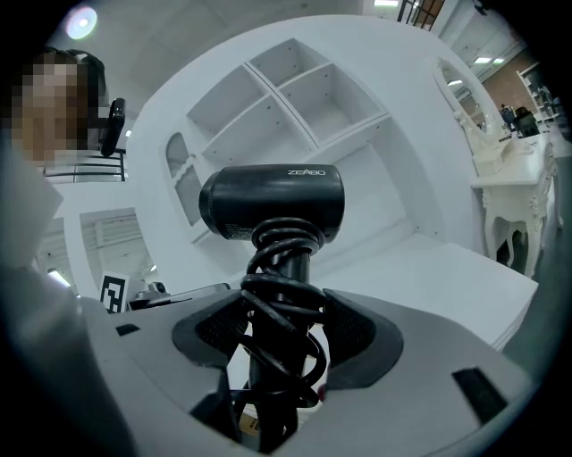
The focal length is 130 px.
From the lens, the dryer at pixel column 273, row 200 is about 10.4 centimeters away.
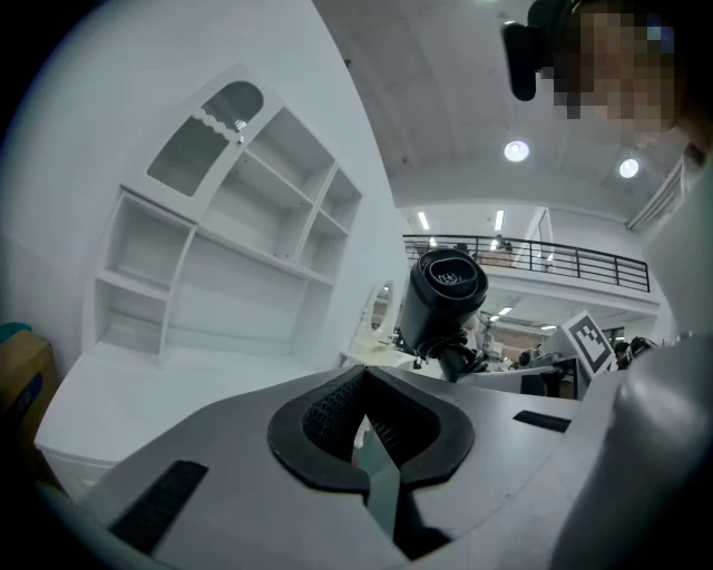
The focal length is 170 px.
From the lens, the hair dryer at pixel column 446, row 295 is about 13.3 centimeters away.
